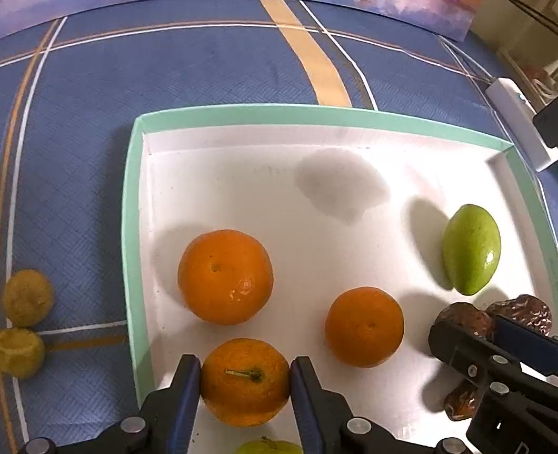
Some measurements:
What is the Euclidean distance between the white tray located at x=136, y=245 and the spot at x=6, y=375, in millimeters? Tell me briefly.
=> approx 96 mm
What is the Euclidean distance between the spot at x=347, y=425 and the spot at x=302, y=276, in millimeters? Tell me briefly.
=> approx 89 mm
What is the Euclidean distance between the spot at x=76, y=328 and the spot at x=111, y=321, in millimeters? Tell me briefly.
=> approx 18 mm
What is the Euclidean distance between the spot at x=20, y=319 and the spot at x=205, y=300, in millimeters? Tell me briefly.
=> approx 84 mm
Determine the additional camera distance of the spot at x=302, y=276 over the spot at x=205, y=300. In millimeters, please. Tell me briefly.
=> Around 40 mm, I think.
